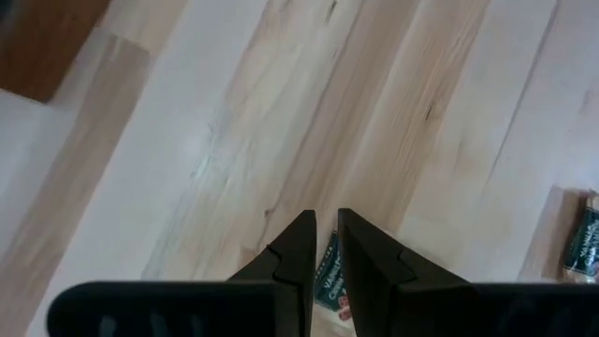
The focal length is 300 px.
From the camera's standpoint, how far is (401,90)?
19.3 centimetres

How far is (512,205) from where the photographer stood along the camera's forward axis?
0.648 ft

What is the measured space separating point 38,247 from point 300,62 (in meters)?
0.185

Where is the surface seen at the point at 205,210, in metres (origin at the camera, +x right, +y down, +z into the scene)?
(-0.056, 0.022, 0.178)

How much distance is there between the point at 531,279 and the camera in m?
0.197

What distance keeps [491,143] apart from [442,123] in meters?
0.037

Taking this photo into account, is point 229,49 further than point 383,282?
Yes

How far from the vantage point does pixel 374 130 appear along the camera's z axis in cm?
19.0

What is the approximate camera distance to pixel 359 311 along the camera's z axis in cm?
8.0

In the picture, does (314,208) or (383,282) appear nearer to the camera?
(383,282)

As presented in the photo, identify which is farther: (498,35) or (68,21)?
(498,35)

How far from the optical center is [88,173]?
0.172 metres

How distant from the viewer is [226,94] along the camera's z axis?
0.596ft

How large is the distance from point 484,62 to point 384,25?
0.235 feet

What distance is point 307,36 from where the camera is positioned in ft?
0.616

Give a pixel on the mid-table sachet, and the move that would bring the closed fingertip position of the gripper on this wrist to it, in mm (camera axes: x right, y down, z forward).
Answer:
[329, 277], offset (7, 44, 72)

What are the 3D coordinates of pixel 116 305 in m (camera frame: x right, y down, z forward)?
(-0.021, 0.016, 0.035)

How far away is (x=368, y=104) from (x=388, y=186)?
0.174 feet
